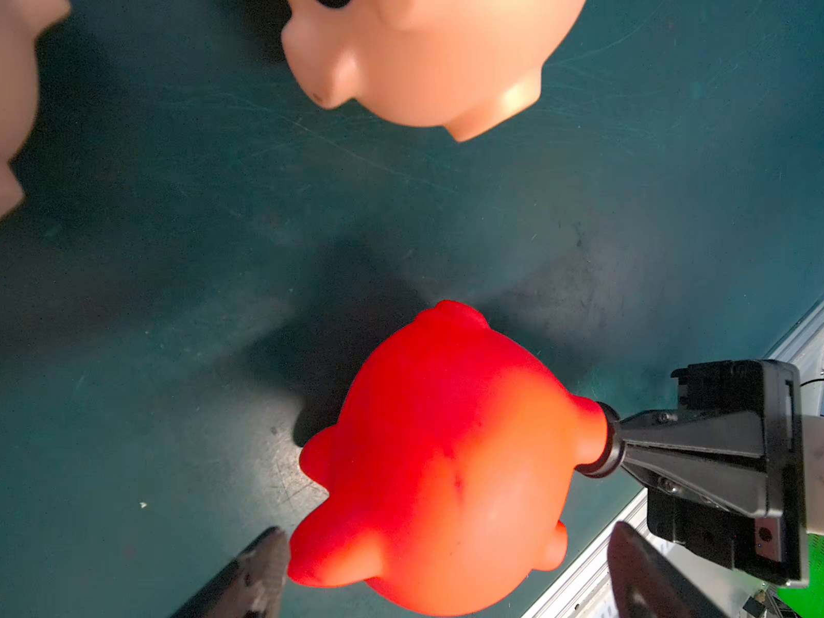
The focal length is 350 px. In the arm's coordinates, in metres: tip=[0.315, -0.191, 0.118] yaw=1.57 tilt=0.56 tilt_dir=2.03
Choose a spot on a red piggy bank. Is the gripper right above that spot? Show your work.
Red piggy bank: at (456, 445)
Spot straight below the gripper: (414, 470)
Error right in the image ~ 0.014 m
Error up in the image ~ 0.007 m
Image right, in the arm's axes = (cos(yaw), sin(yaw)) = (cos(1.57), sin(1.57)) = (0.001, 1.000)
Image up, in the arm's axes = (-sin(yaw), cos(yaw)) = (-1.000, 0.001)
Move = error right * image right + error up * image up = 0.014 * (0.001, 1.000) + 0.007 * (-1.000, 0.001) = (-0.007, 0.014) m
New position = tip + move = (0.315, -0.191) + (-0.007, 0.014) = (0.308, -0.177) m
Distance to move = sqrt((-0.007)**2 + 0.014**2) = 0.016 m
Lined up (within 0.02 m)? 0.016 < 0.02, so yes
